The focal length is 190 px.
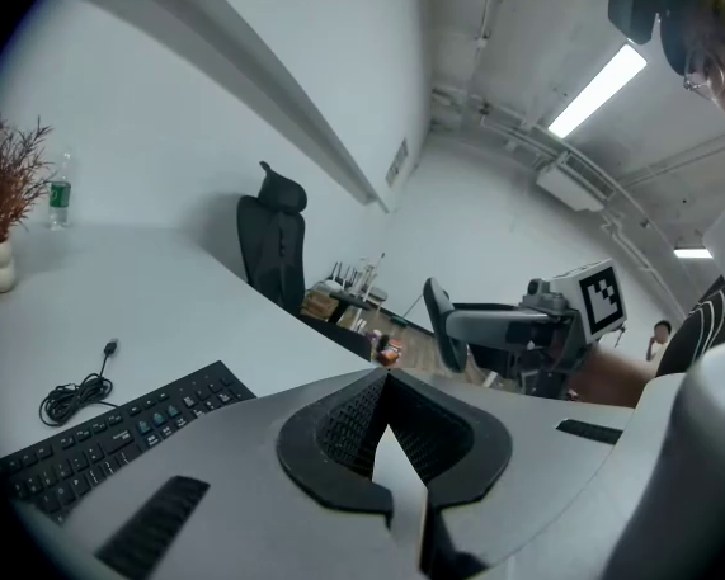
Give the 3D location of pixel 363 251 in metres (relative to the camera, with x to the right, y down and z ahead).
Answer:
(0.015, -0.554, 2.740)

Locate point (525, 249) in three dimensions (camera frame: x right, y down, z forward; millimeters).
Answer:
(2416, -581, 2233)

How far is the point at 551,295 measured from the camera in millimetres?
144

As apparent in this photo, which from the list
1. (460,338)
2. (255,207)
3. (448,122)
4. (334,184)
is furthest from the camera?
(448,122)

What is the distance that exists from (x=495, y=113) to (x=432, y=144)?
3.545 feet

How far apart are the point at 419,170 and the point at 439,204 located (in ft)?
2.094

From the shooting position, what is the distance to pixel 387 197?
225.0cm

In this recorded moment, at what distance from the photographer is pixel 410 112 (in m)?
1.463

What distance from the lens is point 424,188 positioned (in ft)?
8.361

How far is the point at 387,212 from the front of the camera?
264.0cm

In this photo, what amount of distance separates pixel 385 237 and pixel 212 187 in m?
2.435

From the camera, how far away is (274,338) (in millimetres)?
375

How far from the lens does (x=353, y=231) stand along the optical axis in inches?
87.71

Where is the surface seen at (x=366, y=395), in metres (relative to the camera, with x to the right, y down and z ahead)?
(0.001, 0.053, 0.090)

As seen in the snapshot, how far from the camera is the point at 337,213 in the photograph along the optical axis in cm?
169.1

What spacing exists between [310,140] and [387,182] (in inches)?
49.34

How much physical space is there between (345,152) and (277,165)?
0.496 meters

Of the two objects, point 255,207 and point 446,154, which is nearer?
point 255,207

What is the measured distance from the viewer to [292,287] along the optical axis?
3.025ft

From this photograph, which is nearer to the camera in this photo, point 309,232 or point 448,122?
point 309,232

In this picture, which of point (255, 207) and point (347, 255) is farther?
point (347, 255)

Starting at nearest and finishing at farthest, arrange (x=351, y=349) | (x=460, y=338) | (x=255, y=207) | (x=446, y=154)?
(x=460, y=338), (x=255, y=207), (x=351, y=349), (x=446, y=154)

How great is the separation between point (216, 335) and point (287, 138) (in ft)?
3.307
